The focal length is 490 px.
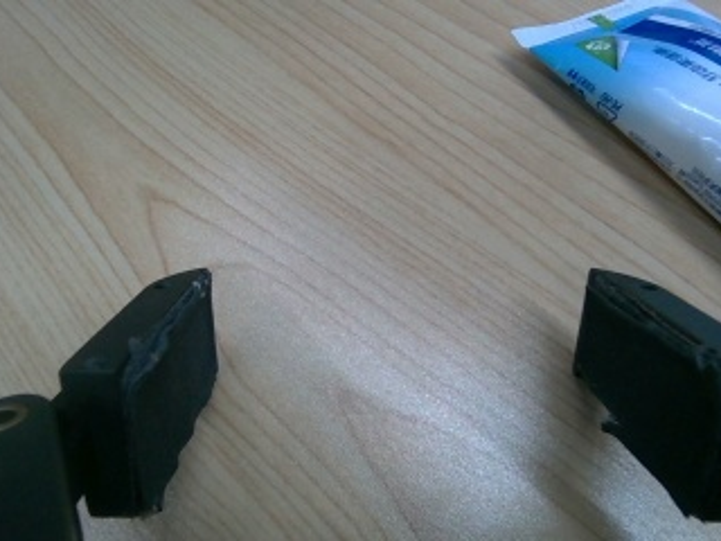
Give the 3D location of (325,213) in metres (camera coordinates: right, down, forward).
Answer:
(-0.009, -0.014, 0.123)

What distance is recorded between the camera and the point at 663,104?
119 millimetres

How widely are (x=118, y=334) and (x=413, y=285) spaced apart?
2.58 inches

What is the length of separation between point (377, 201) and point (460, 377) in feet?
0.159

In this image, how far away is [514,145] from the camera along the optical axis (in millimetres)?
135

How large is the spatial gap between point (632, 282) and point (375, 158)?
72 mm

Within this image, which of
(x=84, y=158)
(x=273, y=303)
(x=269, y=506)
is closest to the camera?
(x=269, y=506)

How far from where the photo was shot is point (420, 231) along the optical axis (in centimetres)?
12.1

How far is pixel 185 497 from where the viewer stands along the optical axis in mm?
91

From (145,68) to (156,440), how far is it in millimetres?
125

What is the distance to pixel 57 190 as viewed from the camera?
0.126 meters

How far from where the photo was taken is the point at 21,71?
0.148 meters

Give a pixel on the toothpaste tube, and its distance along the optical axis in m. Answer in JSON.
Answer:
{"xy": [710, 107], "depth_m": 0.114}

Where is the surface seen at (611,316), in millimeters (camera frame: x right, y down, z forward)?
(40, 7, 79)

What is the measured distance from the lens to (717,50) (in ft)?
0.408

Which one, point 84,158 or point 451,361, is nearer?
point 451,361

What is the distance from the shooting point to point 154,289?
0.265 feet

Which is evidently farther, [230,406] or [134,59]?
[134,59]
